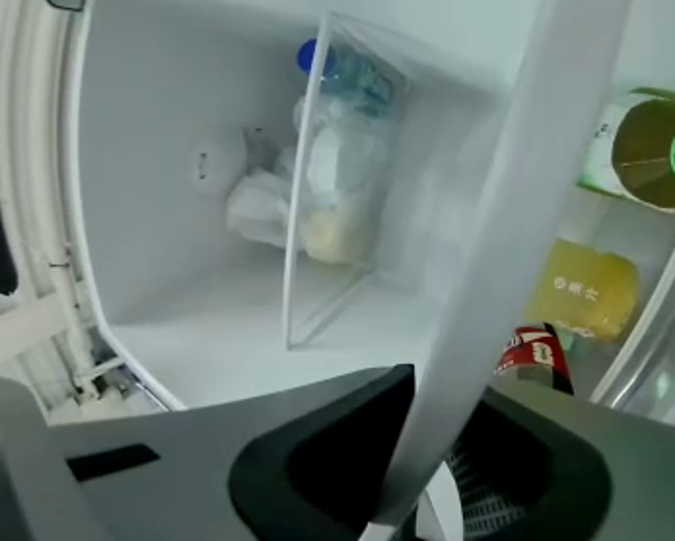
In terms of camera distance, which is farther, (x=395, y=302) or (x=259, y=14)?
(x=395, y=302)

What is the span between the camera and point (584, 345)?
0.276 m

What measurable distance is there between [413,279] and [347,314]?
16.7 centimetres

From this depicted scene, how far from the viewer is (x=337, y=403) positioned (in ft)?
0.273

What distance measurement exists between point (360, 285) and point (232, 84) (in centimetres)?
41.3

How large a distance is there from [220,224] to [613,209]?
646mm

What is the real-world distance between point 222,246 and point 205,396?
0.871 feet

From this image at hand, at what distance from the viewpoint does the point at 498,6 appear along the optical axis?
13.0 cm

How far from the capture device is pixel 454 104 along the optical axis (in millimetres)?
422

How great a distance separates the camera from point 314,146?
0.355 metres

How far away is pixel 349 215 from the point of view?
45.1 cm

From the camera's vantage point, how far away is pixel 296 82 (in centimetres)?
49.0

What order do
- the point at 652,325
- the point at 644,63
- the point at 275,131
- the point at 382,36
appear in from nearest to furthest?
the point at 644,63
the point at 652,325
the point at 382,36
the point at 275,131

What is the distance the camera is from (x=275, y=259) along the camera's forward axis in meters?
0.628

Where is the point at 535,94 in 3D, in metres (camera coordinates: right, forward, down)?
(0.032, 0.036, -0.029)

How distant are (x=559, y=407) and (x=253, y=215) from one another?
466 mm

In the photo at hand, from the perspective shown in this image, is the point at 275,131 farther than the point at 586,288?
Yes

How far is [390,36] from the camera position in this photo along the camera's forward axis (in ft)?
0.813

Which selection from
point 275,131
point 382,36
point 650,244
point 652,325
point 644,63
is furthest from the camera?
point 275,131

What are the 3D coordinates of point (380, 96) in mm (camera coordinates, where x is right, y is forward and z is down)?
(52, 389, -257)

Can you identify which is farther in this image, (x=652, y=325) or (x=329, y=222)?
(x=329, y=222)

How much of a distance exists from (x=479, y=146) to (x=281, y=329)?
0.436 metres

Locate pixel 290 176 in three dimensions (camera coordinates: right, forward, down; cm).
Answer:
(-7.5, 44.7, -14.1)
